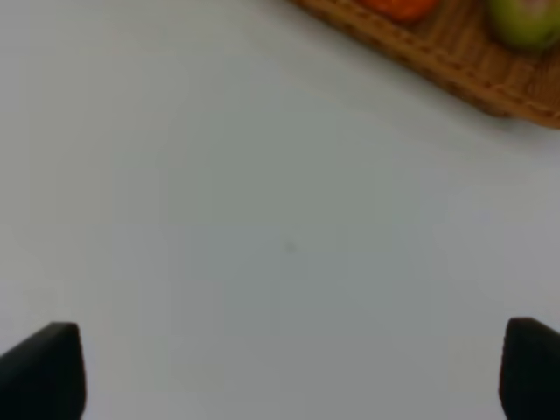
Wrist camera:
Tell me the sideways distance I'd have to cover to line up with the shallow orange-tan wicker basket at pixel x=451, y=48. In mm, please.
149 mm to the right
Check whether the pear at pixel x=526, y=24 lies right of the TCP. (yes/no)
yes
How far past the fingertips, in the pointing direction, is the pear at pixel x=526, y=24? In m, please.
~0.347 m
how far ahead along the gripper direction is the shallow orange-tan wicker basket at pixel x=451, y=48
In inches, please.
~15.3 in
